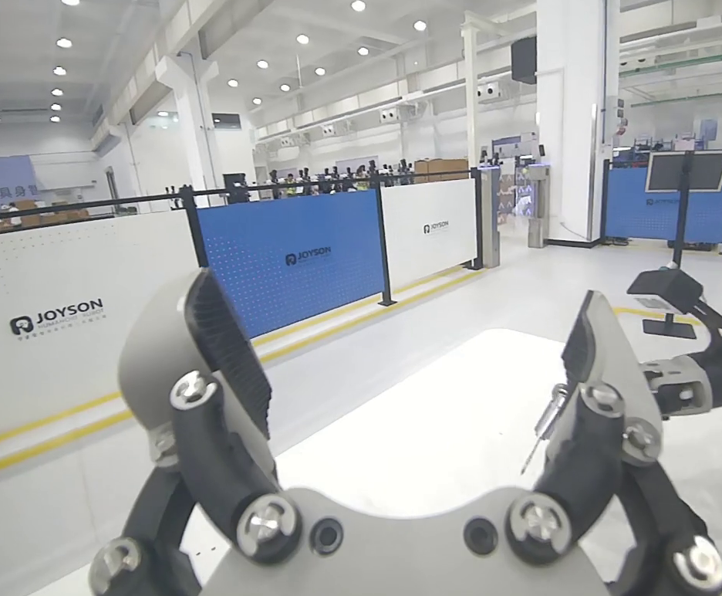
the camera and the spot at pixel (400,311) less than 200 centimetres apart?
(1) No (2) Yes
(1)
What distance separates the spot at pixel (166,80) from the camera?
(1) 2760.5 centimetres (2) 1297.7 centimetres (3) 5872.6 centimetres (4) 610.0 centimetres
(4)
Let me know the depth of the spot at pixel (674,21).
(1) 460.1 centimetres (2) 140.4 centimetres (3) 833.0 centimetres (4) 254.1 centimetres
(1)
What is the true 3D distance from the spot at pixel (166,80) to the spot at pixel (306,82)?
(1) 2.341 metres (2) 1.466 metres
(1)
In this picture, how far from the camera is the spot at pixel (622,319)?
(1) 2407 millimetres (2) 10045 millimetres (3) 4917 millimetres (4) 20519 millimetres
(1)
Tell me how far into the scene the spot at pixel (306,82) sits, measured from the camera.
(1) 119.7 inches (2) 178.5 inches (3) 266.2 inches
(3)
